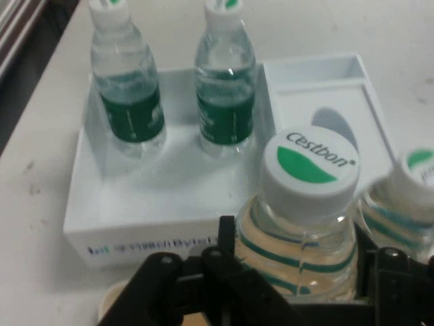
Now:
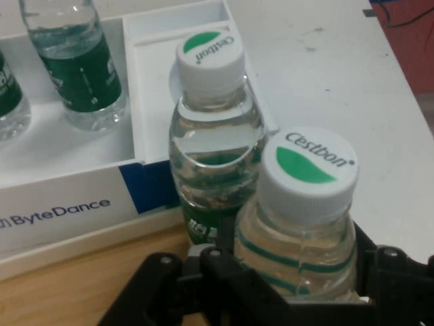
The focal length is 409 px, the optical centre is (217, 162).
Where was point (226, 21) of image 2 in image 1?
[361, 78]
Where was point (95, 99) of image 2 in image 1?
[235, 137]
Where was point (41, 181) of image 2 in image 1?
[212, 221]
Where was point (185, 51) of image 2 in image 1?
[409, 168]
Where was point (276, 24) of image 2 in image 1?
[387, 68]
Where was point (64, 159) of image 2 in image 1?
[198, 184]
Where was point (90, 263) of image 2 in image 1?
hidden
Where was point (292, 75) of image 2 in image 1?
[405, 125]
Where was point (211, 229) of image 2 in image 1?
hidden
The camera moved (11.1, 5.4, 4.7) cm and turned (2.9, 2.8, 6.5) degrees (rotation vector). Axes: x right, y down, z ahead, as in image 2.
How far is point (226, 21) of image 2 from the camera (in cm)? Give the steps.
Match in image 1: (361, 78)
Lens distortion: small
With the camera's turn undone = (361, 78) rotated by (-2.9, -2.8, -6.5) degrees = (329, 86)
Parallax in x = 329 - 226 = 103 px
Pixels from centre = 329 - 217 = 112 px
Depth = (focal length × move right - pixels from centre × move ahead) / parallax = (409 × 11.1 - 112 × 4.7) / 103 = (4539.9 - 526.4) / 103 = 4013.5 / 103 = 39.0 cm
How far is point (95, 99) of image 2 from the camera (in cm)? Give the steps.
Match in image 1: (235, 137)
Lens distortion: small
With the camera's turn undone = (235, 137) rotated by (-2.9, -2.8, -6.5) degrees = (213, 157)
Parallax in x = 213 - 95 = 118 px
Pixels from centre = 213 - 217 = -4 px
Depth = (focal length × move right - pixels from centre × move ahead) / parallax = (409 × 11.1 - (-4) × 4.7) / 118 = (4539.9 - (-18.8)) / 118 = 4558.7 / 118 = 38.6 cm
